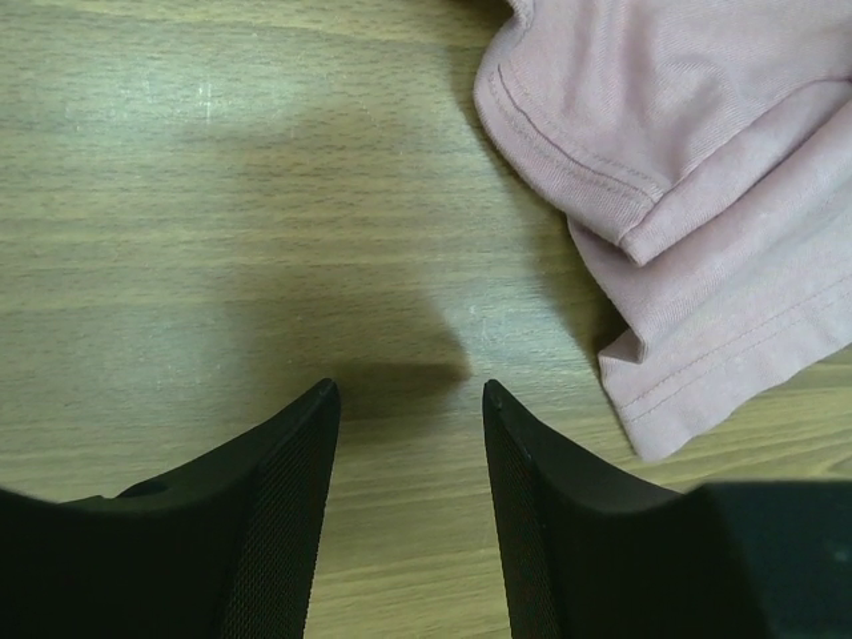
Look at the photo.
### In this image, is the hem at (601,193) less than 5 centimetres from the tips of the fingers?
no

